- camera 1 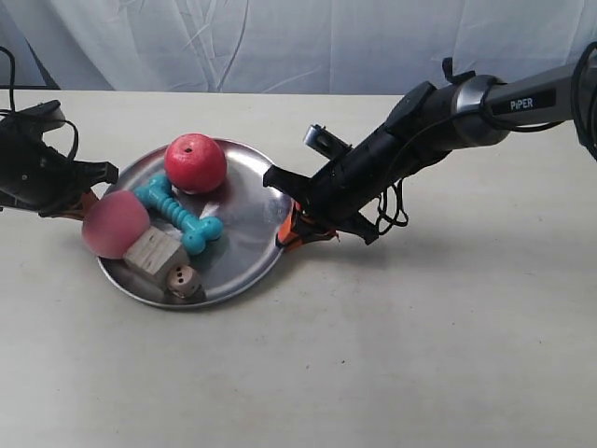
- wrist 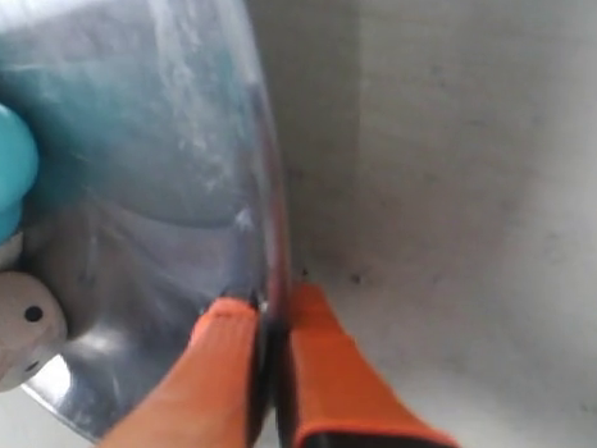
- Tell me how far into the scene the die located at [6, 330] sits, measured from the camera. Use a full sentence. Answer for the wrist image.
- The range from the camera to the die located at [6, 330] is 16.9cm.
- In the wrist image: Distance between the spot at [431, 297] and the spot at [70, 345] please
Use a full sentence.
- The actual distance between the spot at [431, 297] and the spot at [70, 345] is close to 11.1cm.
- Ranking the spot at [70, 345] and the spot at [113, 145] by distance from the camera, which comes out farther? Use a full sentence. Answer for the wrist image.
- Of the pair the spot at [70, 345] and the spot at [113, 145], the one farther out is the spot at [70, 345].
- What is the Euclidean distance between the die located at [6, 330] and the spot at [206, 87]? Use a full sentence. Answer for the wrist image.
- The die located at [6, 330] and the spot at [206, 87] sit about 9.4cm from each other.
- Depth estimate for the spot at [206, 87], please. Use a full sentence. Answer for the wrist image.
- From the lens, the spot at [206, 87] is about 12.2cm away.
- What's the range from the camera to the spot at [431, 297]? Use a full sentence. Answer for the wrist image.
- The spot at [431, 297] sits 12.4cm from the camera.
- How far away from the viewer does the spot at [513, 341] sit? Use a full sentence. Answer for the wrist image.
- The estimated depth of the spot at [513, 341] from the camera is 11.7cm.
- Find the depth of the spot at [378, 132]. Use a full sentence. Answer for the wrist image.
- The range from the camera to the spot at [378, 132] is 11.9cm.
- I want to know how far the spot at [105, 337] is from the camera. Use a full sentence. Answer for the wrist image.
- The estimated depth of the spot at [105, 337] from the camera is 17.3cm.
